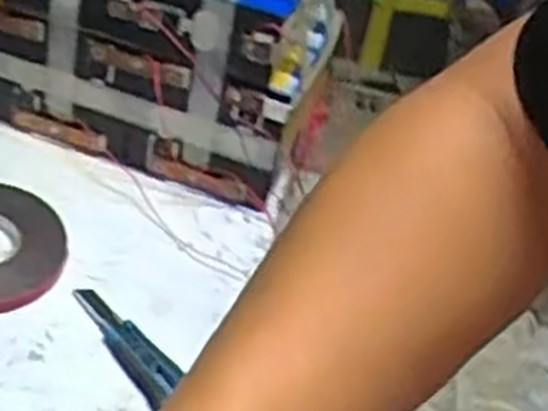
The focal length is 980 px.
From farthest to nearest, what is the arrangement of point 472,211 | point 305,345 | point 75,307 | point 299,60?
point 299,60 > point 75,307 > point 472,211 > point 305,345

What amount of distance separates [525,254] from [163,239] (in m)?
0.63

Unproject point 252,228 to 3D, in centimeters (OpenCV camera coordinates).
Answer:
(-2.4, 2.4, 102.4)

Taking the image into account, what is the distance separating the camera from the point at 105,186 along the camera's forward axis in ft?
3.39

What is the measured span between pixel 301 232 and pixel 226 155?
63.9 centimetres

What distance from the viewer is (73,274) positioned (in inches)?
36.30

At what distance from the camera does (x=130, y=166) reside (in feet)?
3.49

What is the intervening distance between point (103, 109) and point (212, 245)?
191mm

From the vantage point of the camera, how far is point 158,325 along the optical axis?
2.930 feet

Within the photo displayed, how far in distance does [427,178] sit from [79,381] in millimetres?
521

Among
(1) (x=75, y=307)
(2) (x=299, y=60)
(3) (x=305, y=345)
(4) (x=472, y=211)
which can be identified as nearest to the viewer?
(3) (x=305, y=345)

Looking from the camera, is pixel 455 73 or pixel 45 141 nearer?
pixel 455 73

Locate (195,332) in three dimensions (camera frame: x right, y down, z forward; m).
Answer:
(-0.073, 0.116, 0.894)

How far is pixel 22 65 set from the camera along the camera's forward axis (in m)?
1.04

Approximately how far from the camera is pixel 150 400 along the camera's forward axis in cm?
83.0

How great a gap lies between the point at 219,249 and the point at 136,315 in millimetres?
135

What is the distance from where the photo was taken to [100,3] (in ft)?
3.09

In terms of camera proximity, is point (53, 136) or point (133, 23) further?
point (53, 136)

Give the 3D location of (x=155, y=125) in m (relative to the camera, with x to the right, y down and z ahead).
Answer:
(-0.125, -0.084, 1.020)

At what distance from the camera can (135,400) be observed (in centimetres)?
82.1

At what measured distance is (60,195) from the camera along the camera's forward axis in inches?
39.65

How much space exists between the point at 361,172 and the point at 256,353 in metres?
0.09

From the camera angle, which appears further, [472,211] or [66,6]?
[66,6]
